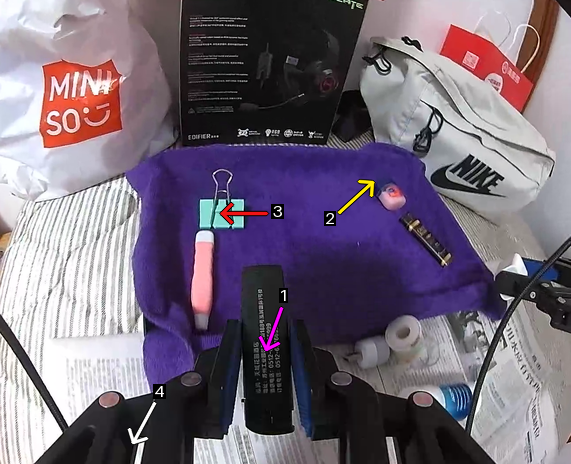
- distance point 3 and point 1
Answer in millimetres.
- 160 millimeters
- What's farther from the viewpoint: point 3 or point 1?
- point 3
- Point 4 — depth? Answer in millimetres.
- 51 millimeters
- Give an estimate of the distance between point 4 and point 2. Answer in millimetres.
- 348 millimeters
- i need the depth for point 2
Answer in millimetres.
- 335 millimeters
